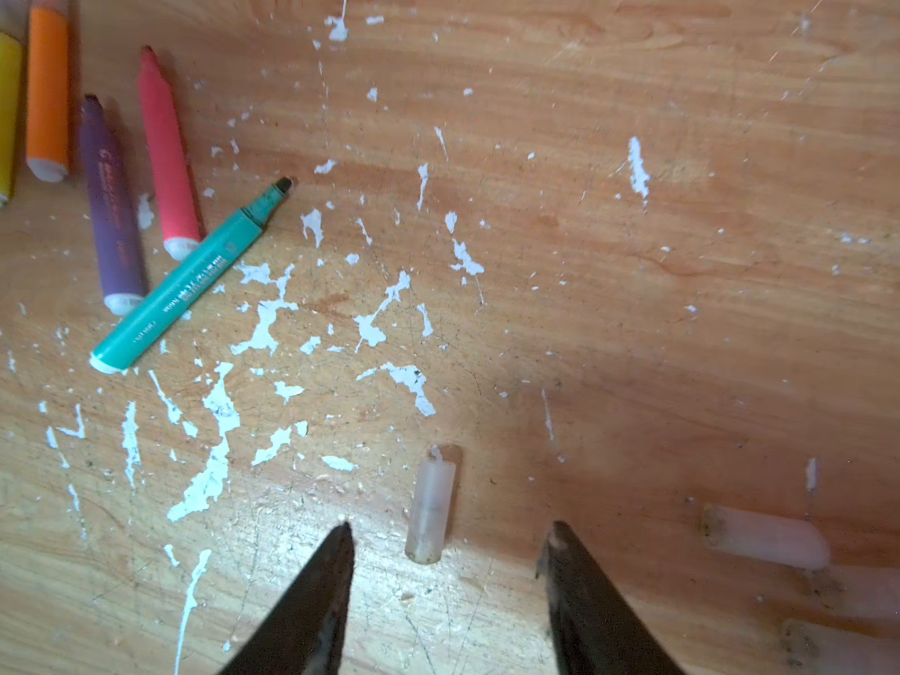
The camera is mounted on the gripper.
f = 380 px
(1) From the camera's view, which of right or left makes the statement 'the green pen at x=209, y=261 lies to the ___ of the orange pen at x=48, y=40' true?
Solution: right
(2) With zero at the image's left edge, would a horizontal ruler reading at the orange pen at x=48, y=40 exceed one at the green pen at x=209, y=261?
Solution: no
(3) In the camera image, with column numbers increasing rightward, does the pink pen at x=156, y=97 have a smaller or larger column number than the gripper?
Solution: smaller
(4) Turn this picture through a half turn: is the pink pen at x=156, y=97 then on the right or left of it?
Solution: right
